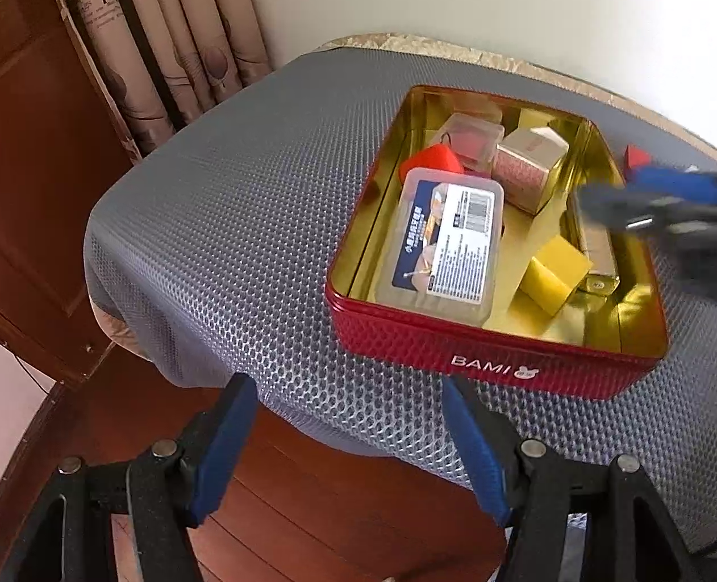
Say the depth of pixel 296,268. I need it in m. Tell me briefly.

Pixel 296,268 lies at roughly 0.23 m from the camera.

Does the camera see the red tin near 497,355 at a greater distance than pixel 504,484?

Yes

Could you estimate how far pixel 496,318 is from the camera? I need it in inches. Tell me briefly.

Pixel 496,318 has a depth from the camera of 8 in.

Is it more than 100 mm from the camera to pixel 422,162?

Yes

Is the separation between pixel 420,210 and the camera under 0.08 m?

No

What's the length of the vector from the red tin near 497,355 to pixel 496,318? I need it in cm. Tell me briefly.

The estimated distance from pixel 496,318 to the red tin near 497,355 is 6 cm.

